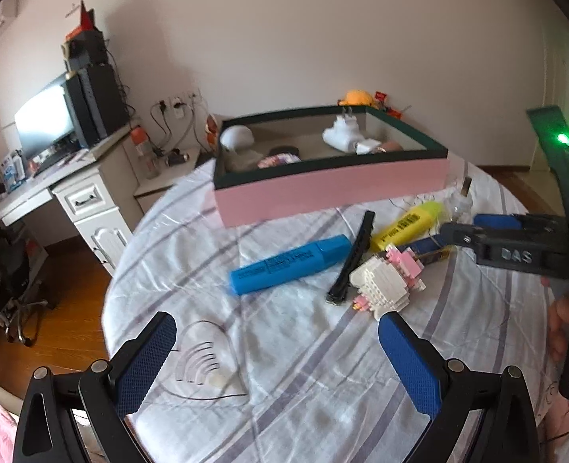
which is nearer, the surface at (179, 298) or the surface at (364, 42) the surface at (179, 298)
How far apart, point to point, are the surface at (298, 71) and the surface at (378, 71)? approximately 0.494 meters
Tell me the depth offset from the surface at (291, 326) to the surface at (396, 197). approximately 0.108 meters
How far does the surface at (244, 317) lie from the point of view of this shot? approximately 0.169 meters
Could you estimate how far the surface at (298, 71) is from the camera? approximately 1.115 meters
